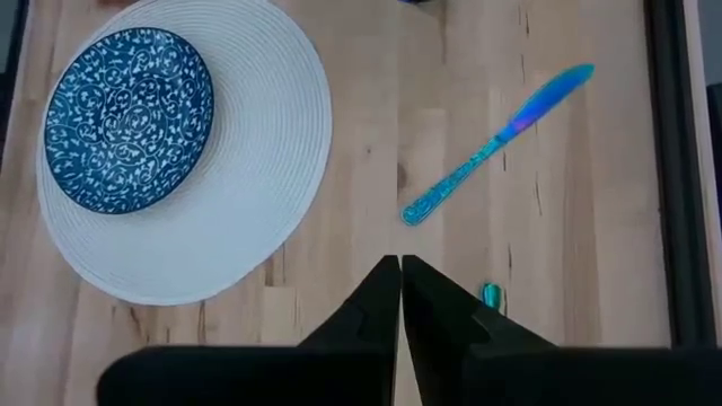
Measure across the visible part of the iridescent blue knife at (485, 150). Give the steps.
True size ~ 22.6 cm
Opposite edges: (404, 220), (587, 64)
Size in the image = sqrt((587 - 404)**2 + (220 - 64)**2) = 240 px
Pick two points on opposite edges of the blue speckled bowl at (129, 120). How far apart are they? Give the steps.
True size ~ 21.3 cm
Opposite edges: (85, 206), (172, 34)
Size in the image = sqrt((172 - 85)**2 + (206 - 34)**2) = 193 px
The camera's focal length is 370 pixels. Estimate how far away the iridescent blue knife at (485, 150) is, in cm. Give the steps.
Depth = focal length * true size / size in the image = 370 * 22.6 / 240 = 34.8 cm
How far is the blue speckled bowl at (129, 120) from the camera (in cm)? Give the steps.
Depth = focal length * true size / size in the image = 370 * 21.3 / 193 = 40.8 cm
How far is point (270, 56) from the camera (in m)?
0.403
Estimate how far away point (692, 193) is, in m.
0.297
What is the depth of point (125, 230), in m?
0.403
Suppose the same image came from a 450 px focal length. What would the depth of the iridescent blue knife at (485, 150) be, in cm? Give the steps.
Depth = focal length * true size / size in the image = 450 * 22.6 / 240 = 42.4 cm
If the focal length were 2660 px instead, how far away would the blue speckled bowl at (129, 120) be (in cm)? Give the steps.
Depth = focal length * true size / size in the image = 2660 * 21.3 / 193 = 293.6 cm
